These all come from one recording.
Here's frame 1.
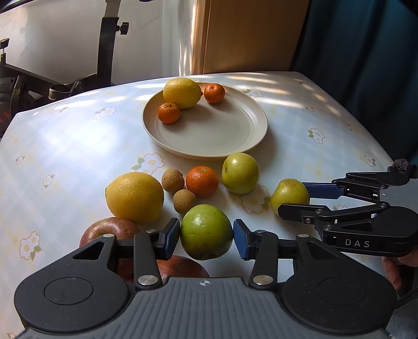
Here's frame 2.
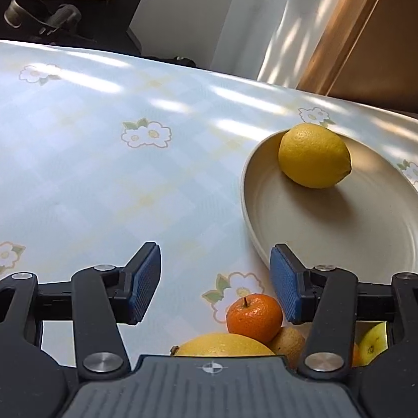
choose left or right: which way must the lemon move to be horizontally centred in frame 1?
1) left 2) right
2)
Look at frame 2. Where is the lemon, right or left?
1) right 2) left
1)
